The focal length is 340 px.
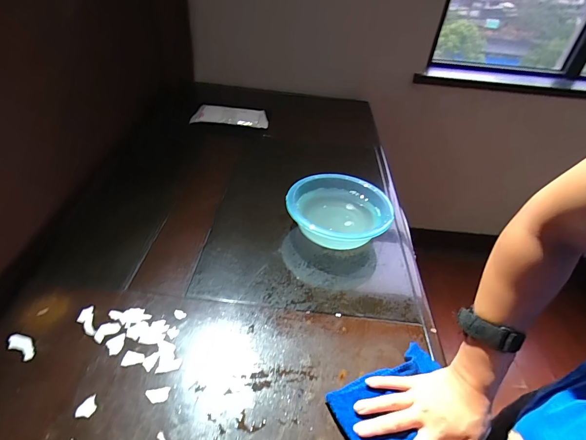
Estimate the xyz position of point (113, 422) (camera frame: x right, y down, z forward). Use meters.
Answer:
(-0.205, 0.232, 0.385)

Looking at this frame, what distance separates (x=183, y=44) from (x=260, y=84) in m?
0.336

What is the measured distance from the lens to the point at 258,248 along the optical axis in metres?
0.631

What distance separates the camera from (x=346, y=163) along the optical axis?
1088 mm

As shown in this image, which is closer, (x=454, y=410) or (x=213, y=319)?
(x=454, y=410)

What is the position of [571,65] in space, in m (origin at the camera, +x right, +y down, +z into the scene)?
(0.982, -0.546, 1.186)

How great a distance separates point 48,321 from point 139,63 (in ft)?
2.396

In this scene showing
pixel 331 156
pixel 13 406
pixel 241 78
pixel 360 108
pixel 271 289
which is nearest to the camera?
pixel 13 406

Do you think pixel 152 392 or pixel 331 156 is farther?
pixel 331 156

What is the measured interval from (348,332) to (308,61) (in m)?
0.989

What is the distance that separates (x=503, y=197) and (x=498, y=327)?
58.50 inches

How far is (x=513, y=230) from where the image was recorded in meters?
0.354

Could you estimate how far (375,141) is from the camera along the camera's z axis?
1.293m

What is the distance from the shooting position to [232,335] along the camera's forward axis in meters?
0.488

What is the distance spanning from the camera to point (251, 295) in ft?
1.788

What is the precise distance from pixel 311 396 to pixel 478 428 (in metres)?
0.192

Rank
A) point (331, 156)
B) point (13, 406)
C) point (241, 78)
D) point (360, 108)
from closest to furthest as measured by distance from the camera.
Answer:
point (13, 406) → point (331, 156) → point (360, 108) → point (241, 78)

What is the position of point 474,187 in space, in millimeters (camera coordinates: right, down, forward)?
(848, -154, 1570)

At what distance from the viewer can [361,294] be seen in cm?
56.5

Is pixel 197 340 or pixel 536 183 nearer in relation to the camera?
pixel 197 340

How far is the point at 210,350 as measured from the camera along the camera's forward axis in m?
0.467

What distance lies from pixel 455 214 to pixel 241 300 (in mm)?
1437

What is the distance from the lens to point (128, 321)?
0.484m
